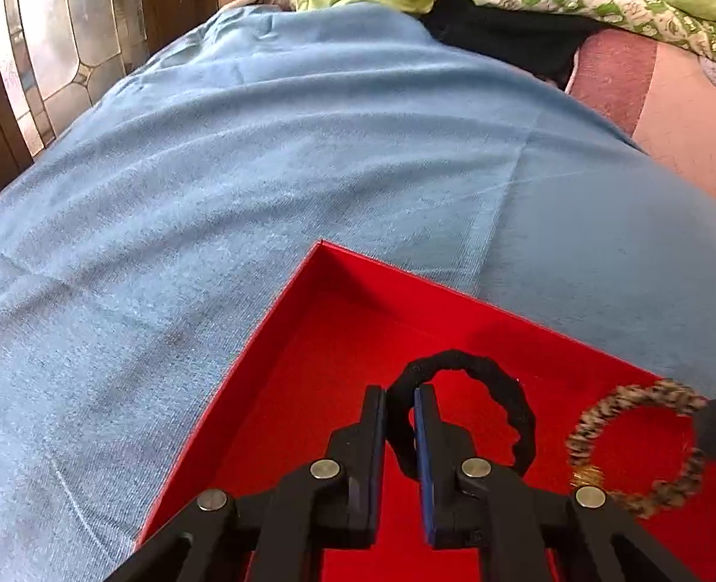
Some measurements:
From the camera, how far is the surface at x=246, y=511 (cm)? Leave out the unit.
7
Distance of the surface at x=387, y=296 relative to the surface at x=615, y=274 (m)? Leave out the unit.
0.17
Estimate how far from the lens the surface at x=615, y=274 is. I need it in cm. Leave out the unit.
21
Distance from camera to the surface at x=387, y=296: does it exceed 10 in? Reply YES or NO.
NO
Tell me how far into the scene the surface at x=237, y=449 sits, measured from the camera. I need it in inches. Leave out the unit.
5
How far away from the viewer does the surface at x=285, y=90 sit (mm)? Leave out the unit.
289
